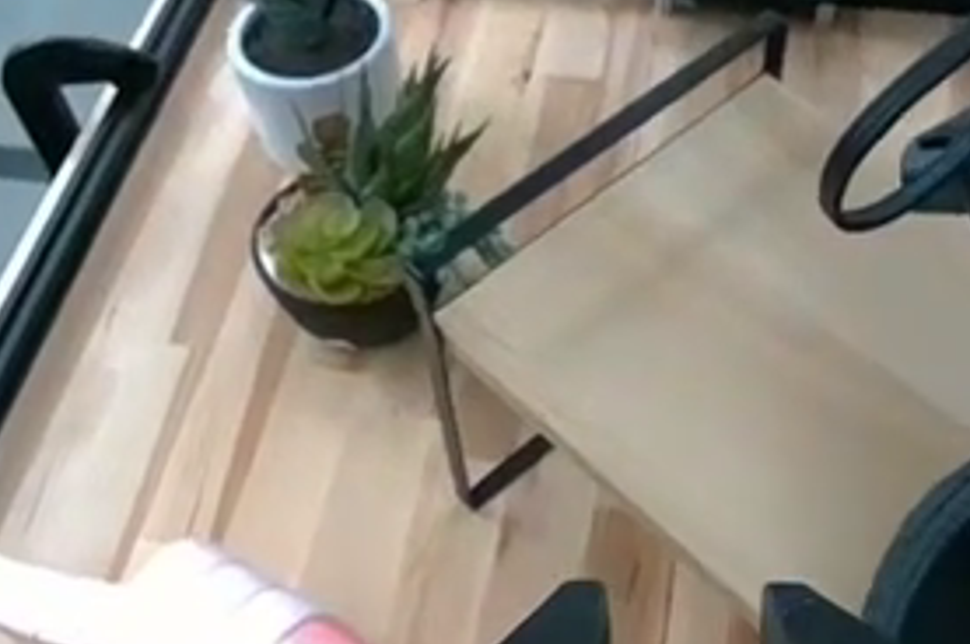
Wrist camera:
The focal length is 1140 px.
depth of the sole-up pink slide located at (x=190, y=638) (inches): 17.0
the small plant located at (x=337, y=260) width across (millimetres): 60
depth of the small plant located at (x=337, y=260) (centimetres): 56.1
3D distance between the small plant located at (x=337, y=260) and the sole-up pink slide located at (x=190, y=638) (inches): 8.3
